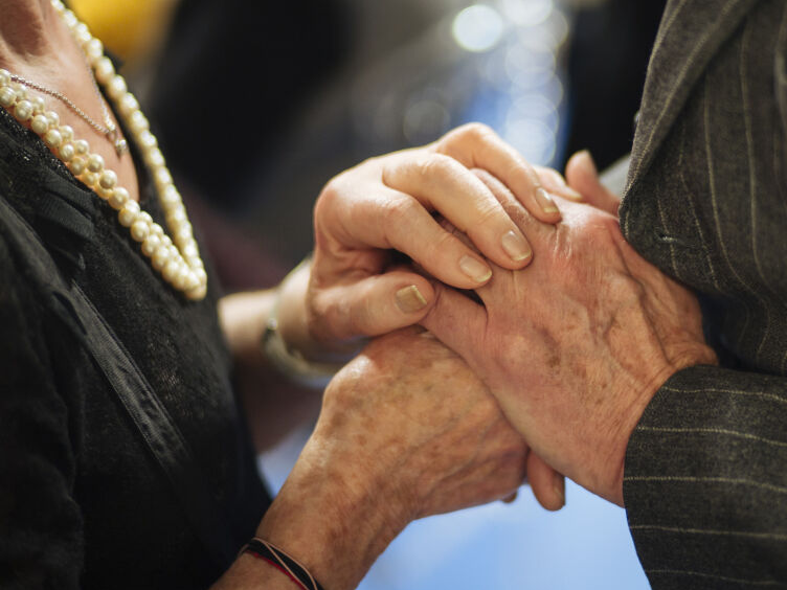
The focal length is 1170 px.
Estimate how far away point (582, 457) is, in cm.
48.2
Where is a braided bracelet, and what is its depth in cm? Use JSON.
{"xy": [301, 583], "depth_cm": 46.1}
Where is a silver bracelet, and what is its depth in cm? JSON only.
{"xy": [290, 355], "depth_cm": 59.1}
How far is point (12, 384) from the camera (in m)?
0.368
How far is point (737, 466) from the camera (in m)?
0.428
